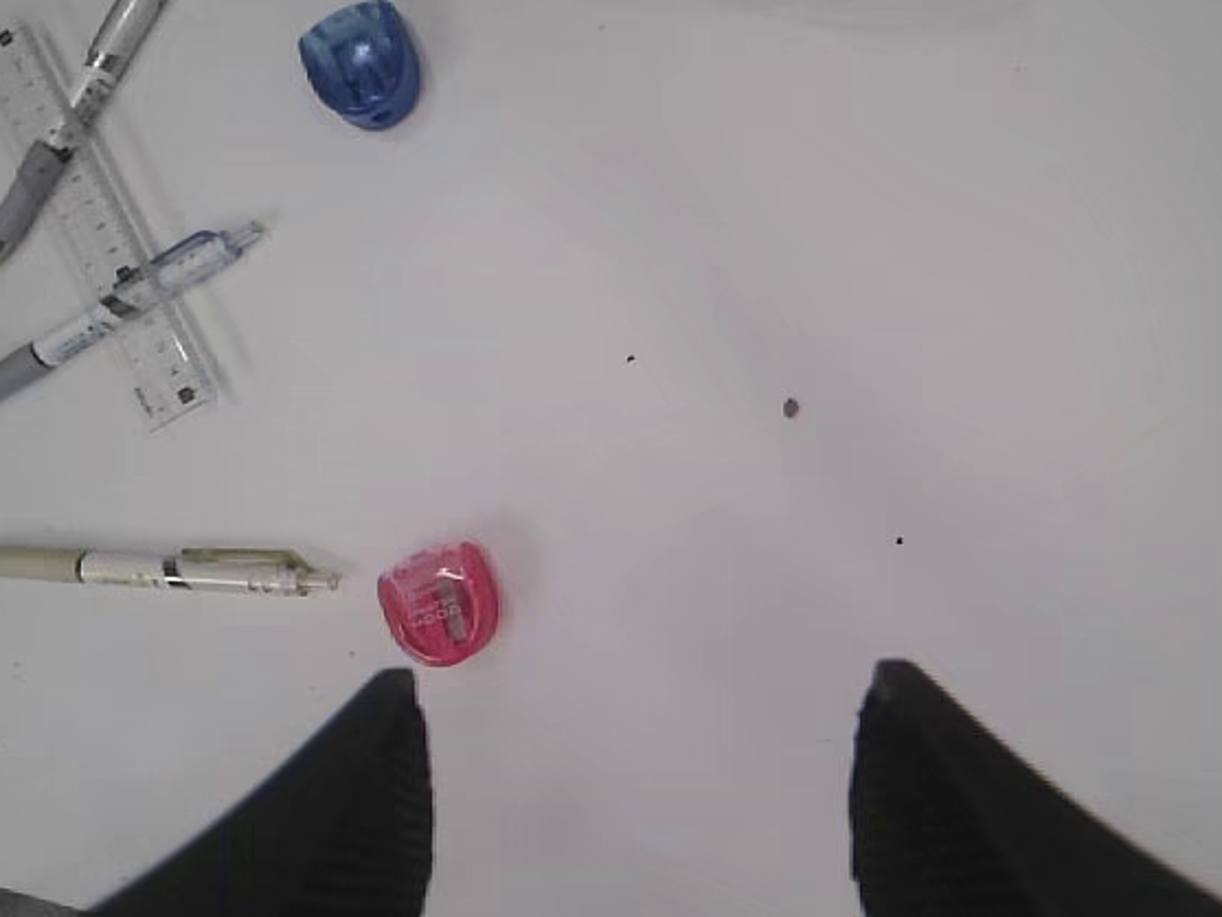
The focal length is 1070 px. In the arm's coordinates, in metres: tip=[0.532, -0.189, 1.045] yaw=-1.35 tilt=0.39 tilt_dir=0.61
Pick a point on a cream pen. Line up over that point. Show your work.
Cream pen: at (148, 569)
Going straight down, the gripper lands at: (735, 495)
Offset right in the picture ≈ -0.212 m
Offset up in the picture ≈ -0.027 m
Picture right, in the arm's axes = (cos(yaw), sin(yaw)) = (cos(-1.35), sin(-1.35)) = (0.219, -0.976)
Picture up, in the arm's axes = (-sin(yaw), cos(yaw)) = (0.976, 0.219)
Move = offset right * picture right + offset up * picture up = -0.212 * (0.219, -0.976) + (-0.027) * (0.976, 0.219) = (-0.073, 0.201) m
New position = tip + move = (0.532, -0.189) + (-0.073, 0.201) = (0.459, 0.012) m
Length of the move = sqrt((-0.073)^2 + 0.201^2) = 0.214 m
Lined up before the move (within 0.02 m)? 0.214 >= 0.02, so no
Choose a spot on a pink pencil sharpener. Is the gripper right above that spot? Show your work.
Pink pencil sharpener: at (439, 602)
Going straight down, the gripper lands at: (735, 495)
Offset right in the picture ≈ -0.101 m
Offset up in the picture ≈ -0.036 m
Picture right, in the arm's axes = (cos(yaw), sin(yaw)) = (cos(-1.35), sin(-1.35)) = (0.219, -0.976)
Picture up, in the arm's axes = (-sin(yaw), cos(yaw)) = (0.976, 0.219)
Move = offset right * picture right + offset up * picture up = -0.101 * (0.219, -0.976) + (-0.036) * (0.976, 0.219) = (-0.057, 0.091) m
New position = tip + move = (0.532, -0.189) + (-0.057, 0.091) = (0.475, -0.098) m
Length of the move = sqrt((-0.057)^2 + 0.091^2) = 0.107 m
Lined up (within 0.02 m)? 0.107 >= 0.02, so no
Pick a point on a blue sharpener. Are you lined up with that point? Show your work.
Blue sharpener: at (360, 60)
Going straight down, the gripper lands at: (735, 495)
Offset right in the picture ≈ -0.130 m
Offset up in the picture ≈ 0.151 m
Picture right, in the arm's axes = (cos(yaw), sin(yaw)) = (cos(-1.35), sin(-1.35)) = (0.219, -0.976)
Picture up, in the arm's axes = (-sin(yaw), cos(yaw)) = (0.976, 0.219)
Move = offset right * picture right + offset up * picture up = -0.130 * (0.219, -0.976) + 0.151 * (0.976, 0.219) = (0.119, 0.160) m
New position = tip + move = (0.532, -0.189) + (0.119, 0.160) = (0.651, -0.029) m
Length of the move = sqrt(0.119^2 + 0.160^2) = 0.199 m
Lined up (within 0.02 m)? 0.199 >= 0.02, so no
